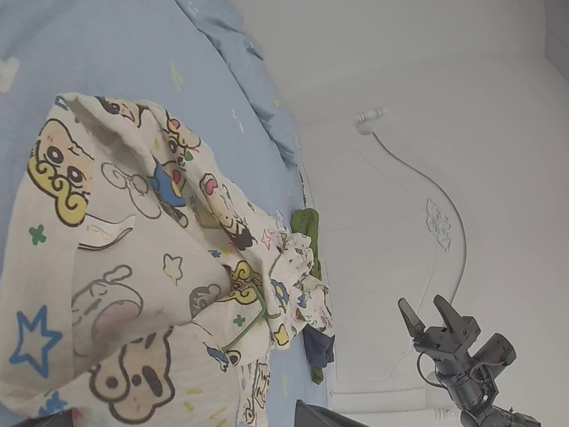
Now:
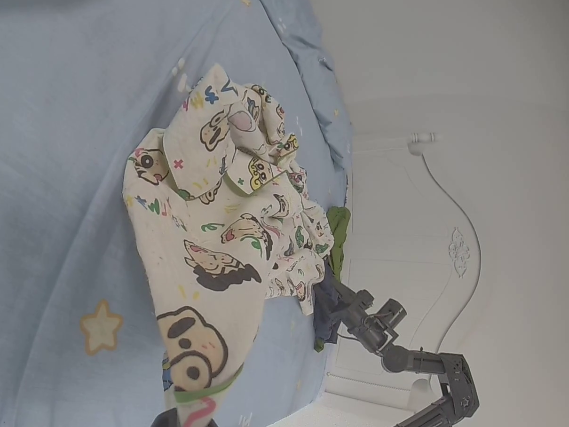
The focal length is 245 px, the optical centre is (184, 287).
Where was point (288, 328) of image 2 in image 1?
[280, 389]
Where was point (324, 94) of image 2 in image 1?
[259, 84]
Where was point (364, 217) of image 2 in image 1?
[330, 213]
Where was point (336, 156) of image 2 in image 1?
[286, 152]
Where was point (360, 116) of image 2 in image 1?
[299, 110]
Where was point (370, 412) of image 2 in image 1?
[388, 422]
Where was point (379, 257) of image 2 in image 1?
[356, 252]
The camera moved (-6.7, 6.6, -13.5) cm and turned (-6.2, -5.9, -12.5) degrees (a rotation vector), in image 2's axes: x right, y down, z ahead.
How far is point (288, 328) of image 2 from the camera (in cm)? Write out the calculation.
Match in image 1: (280, 389)
Lens distortion: too large to triangulate
Depth ≈ 47.5 cm
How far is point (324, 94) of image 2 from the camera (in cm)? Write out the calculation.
Match in image 1: (259, 84)
Lens distortion: too large to triangulate
Depth ≈ 57.1 cm
